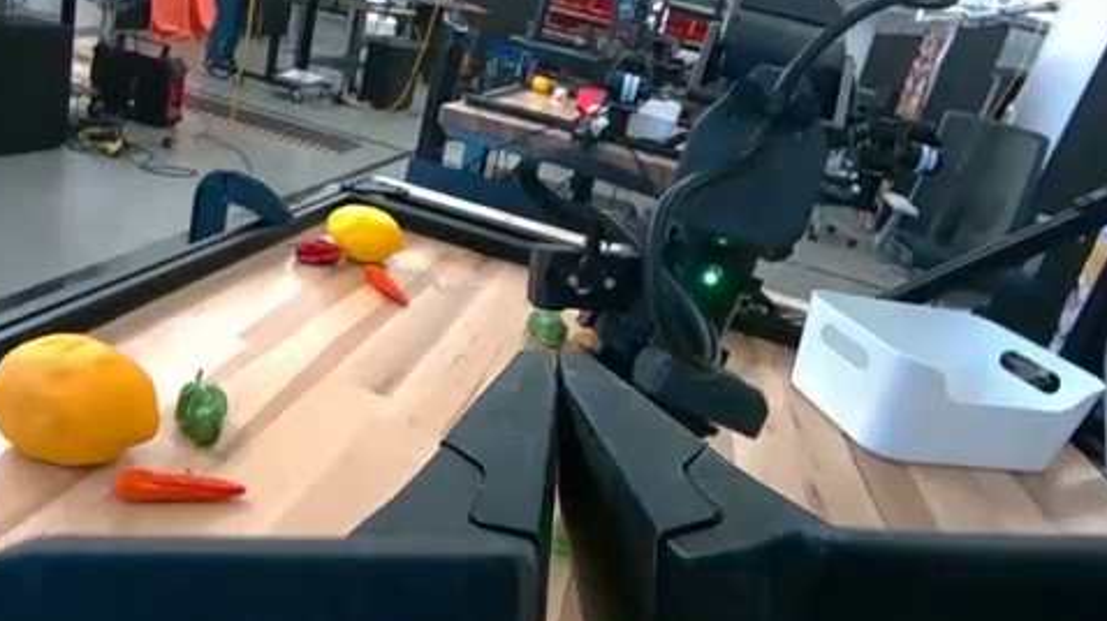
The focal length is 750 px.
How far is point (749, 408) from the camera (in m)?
0.329
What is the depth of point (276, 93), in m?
5.613
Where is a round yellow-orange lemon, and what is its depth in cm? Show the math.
Pixel: (72, 392)
Opposite edges: (72, 334), (72, 464)
Size in pixels = 464 - 334 = 130 px
Physical size ≈ 5.9 cm
Distance from the camera = focal length × physical size / size in pixels = 750 × 5.9 / 130 = 34.0 cm
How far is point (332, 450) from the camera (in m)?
0.406
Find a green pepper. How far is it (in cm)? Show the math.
Pixel: (200, 399)
Opposite edges: (184, 434), (221, 387)
Size in pixels = √((221 - 184)² + (434 - 387)²) = 60 px
Physical size ≈ 3.0 cm
Distance from the camera = focal length × physical size / size in pixels = 750 × 3.0 / 60 = 37.5 cm
